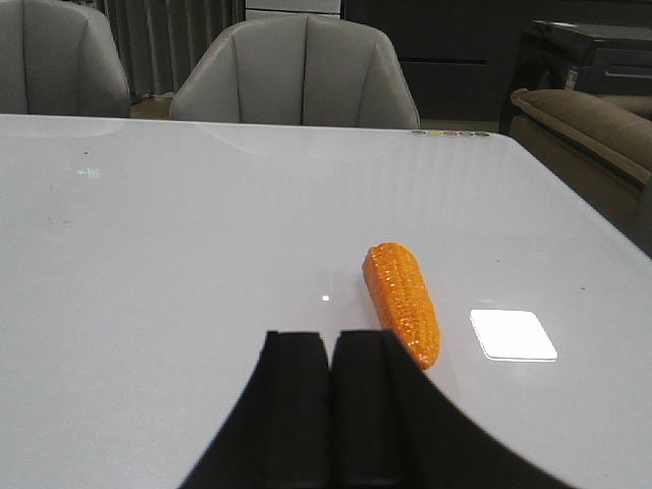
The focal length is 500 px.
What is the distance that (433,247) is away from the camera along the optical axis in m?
0.522

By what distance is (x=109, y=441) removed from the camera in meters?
0.297

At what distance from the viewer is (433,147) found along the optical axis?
2.687ft

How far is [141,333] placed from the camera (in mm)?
380

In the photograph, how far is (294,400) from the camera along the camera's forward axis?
9.1cm

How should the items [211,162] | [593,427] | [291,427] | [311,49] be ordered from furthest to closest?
[311,49]
[211,162]
[593,427]
[291,427]

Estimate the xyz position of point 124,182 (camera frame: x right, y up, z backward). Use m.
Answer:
(-0.246, 0.062, -0.626)

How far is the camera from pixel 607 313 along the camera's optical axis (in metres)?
0.435

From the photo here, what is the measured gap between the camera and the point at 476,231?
0.557 m

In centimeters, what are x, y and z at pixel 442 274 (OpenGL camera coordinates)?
(11.4, -4.0, -47.6)

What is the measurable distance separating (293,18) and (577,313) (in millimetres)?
826

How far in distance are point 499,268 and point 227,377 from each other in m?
0.286

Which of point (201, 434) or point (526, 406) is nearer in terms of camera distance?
point (201, 434)

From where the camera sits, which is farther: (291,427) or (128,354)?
(128,354)

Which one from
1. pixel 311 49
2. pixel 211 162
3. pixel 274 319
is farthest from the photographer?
pixel 311 49

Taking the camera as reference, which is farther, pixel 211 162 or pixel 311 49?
pixel 311 49

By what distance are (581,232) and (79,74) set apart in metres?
1.007

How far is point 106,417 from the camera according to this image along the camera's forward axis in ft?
1.021

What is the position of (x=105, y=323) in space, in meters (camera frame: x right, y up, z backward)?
(-0.167, -0.070, -0.389)

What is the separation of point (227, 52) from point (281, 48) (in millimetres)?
108

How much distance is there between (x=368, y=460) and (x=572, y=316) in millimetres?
404

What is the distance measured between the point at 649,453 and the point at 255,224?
1.277 feet

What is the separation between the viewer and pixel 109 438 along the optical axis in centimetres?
29.8
